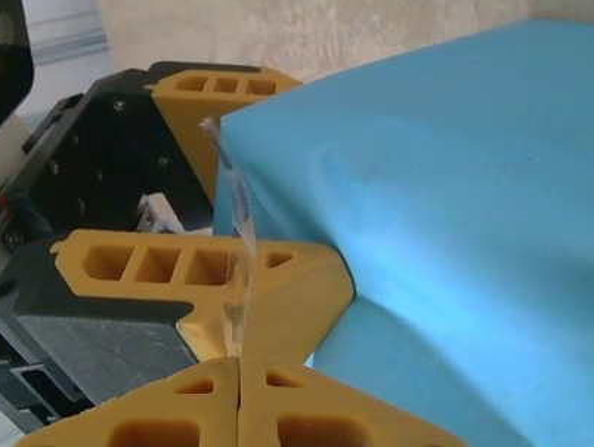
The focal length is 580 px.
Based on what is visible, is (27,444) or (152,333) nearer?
(27,444)

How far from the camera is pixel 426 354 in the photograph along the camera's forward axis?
0.384 ft

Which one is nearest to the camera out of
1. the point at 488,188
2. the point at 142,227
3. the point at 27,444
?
the point at 27,444

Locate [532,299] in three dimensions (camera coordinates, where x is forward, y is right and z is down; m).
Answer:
(0.100, 0.038, 0.012)

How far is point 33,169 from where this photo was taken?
6.15 inches

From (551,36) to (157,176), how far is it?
14.3cm

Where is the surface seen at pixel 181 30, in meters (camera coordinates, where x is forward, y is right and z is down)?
(0.460, -0.095, -0.158)

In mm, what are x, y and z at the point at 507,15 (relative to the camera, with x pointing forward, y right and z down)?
(240, 86, -85)

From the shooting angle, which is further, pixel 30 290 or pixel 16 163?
pixel 16 163

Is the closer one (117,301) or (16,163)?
(117,301)

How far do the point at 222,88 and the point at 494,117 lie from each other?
96 millimetres

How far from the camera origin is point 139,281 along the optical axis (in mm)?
123

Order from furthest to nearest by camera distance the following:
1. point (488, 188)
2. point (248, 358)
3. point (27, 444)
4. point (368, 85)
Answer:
point (368, 85), point (488, 188), point (248, 358), point (27, 444)

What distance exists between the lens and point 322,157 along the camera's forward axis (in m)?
0.13

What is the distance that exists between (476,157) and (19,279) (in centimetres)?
10.0

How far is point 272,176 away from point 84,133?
0.07 metres

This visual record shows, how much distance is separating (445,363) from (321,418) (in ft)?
0.15

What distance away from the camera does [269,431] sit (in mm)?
70

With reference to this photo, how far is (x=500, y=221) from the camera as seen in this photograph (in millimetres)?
107

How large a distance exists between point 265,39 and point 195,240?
0.900 ft

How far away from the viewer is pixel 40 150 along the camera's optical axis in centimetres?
16.5

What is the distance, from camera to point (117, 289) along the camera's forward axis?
11.9 cm

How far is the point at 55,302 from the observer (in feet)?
0.38
